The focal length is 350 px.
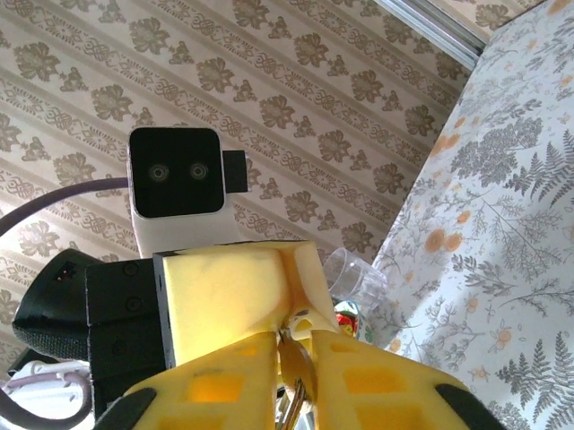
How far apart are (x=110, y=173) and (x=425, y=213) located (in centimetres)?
56.7

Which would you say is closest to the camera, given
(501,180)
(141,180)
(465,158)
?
(141,180)

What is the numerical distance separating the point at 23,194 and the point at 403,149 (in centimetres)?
73.8

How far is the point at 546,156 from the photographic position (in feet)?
1.327

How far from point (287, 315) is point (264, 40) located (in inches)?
27.43

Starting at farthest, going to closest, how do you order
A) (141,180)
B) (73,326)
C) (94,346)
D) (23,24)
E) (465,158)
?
(23,24), (465,158), (73,326), (141,180), (94,346)

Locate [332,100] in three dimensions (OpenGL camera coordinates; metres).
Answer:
(0.087, 0.231, -0.709)

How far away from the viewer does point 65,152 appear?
63.1 centimetres

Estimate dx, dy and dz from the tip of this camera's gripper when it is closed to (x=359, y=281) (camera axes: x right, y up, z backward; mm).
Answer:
(112, -74, -479)

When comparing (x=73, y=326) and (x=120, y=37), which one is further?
(x=120, y=37)

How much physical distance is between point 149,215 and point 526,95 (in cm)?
54.6

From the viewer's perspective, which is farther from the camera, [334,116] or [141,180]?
[334,116]

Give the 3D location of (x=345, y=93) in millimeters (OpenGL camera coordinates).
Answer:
(115, 247, -713)

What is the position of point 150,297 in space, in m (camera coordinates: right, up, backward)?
(-0.058, -0.035, -0.145)

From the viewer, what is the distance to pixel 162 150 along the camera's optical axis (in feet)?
0.528

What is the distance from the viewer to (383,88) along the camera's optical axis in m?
0.726

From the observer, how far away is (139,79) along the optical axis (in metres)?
0.644

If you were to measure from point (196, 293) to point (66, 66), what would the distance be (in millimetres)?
708

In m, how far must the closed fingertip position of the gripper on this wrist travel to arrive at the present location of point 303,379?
0.012

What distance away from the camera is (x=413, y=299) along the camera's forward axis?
0.500 metres

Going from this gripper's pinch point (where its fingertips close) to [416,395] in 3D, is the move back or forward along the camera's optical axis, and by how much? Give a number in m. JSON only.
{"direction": "back", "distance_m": 0.033}

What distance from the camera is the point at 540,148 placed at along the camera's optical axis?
1.375ft

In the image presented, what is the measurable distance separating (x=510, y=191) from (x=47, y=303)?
0.478 m

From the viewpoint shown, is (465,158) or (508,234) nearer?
(508,234)

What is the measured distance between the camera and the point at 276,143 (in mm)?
697

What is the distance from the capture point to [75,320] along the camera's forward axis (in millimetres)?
195

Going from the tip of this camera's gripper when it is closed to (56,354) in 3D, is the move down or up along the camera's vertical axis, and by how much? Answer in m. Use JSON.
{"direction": "down", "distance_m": 0.046}
